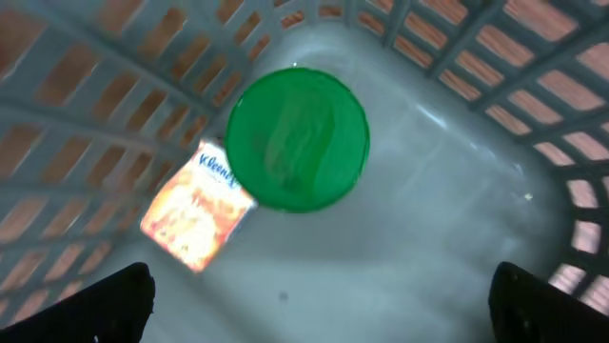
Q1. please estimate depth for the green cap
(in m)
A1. About 0.146 m.

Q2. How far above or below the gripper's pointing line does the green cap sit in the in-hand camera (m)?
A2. 0.021 m up.

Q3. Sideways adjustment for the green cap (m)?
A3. 0.003 m left.

